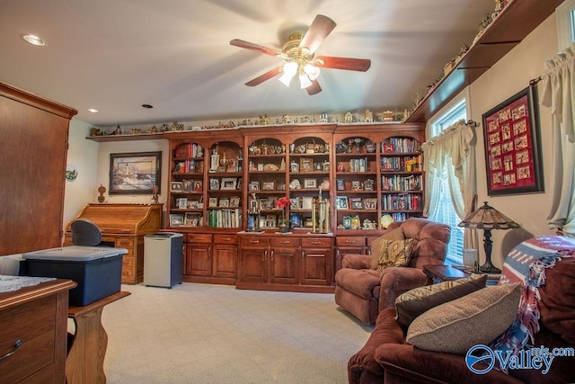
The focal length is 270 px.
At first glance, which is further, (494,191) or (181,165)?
(181,165)

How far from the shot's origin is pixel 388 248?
10.2 ft

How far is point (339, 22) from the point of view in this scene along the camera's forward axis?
2258mm

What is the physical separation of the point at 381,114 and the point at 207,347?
3.94 m

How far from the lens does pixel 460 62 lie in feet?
7.58

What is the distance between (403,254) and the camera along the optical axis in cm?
292

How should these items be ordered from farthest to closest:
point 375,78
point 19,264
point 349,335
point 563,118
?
point 375,78, point 349,335, point 563,118, point 19,264

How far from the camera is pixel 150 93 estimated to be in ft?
11.9

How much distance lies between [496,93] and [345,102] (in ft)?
6.44

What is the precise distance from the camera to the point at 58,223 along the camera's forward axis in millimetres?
1423

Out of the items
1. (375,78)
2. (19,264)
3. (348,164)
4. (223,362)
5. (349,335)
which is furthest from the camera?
(348,164)

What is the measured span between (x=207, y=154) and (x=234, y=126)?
649mm

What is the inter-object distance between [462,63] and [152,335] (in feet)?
12.0

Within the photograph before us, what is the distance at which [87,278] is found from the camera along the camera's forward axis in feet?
4.32

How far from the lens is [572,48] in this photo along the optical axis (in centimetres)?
150

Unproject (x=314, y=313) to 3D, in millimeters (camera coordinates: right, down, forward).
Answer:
(297, 1360, 3027)

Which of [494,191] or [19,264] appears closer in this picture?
[19,264]

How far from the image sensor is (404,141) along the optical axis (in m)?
4.21

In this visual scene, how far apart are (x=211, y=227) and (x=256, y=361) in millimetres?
2680

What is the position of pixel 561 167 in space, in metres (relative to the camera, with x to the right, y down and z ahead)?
(1.67, -0.15, 1.65)

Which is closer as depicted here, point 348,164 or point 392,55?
point 392,55

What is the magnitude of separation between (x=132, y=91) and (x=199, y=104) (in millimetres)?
862

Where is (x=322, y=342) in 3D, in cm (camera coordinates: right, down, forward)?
(31, 131, 236)
